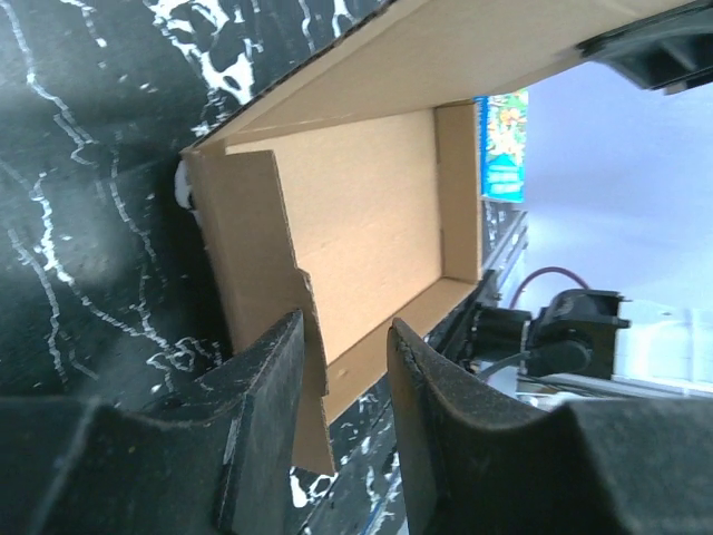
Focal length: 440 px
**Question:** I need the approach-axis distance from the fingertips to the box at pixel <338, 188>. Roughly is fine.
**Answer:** Around 10 cm.

